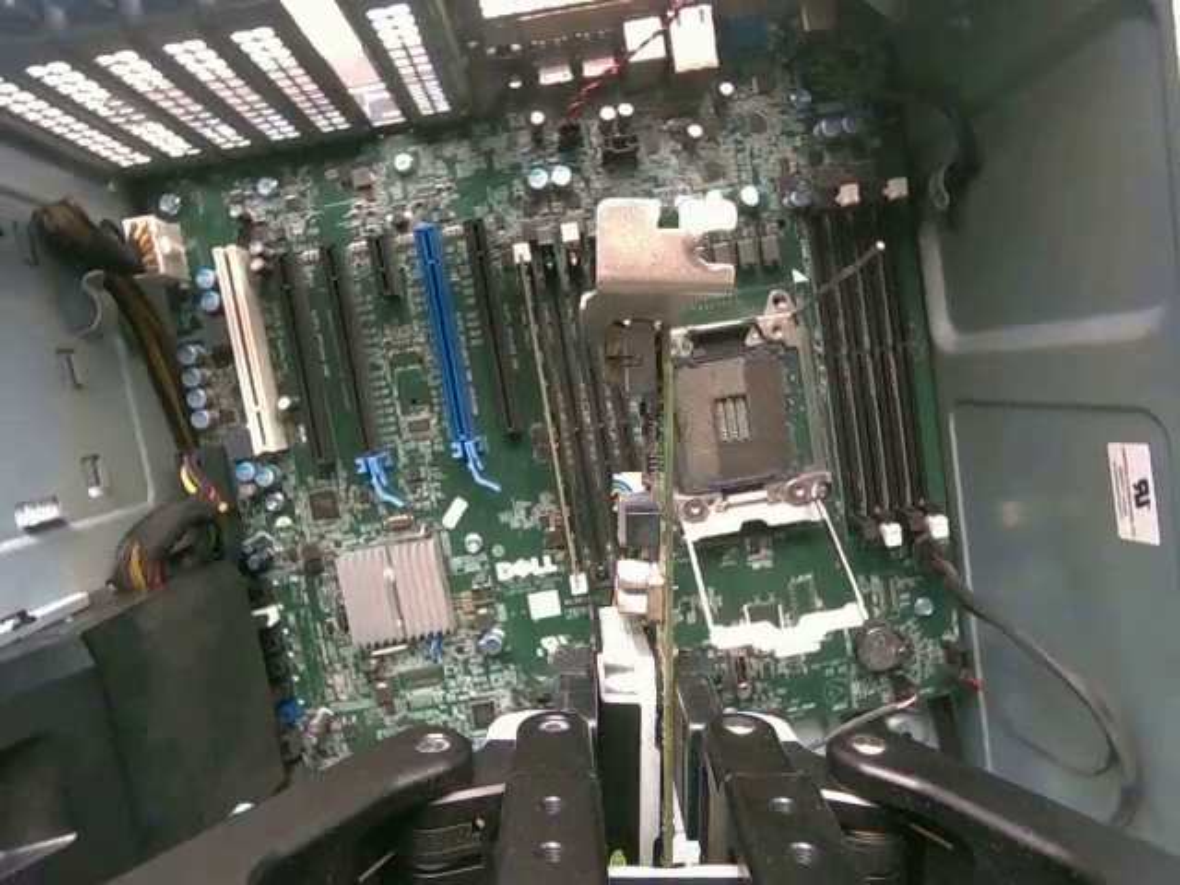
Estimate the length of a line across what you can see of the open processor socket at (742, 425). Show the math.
Physical size ≈ 8.6 cm
Edge pixels: (728, 323), (757, 522)
Size in pixels = √((757 - 728)² + (522 - 323)²) = 201 px
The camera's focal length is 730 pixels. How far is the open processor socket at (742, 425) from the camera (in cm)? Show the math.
Distance = focal length × physical size / size in pixels = 730 × 8.6 / 201 = 31.2 cm
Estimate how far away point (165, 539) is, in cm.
25.0
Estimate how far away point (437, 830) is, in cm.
9.4
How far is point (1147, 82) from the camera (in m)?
0.189
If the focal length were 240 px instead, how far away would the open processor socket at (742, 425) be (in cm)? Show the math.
Distance = focal length × physical size / size in pixels = 240 × 8.6 / 201 = 10.3 cm
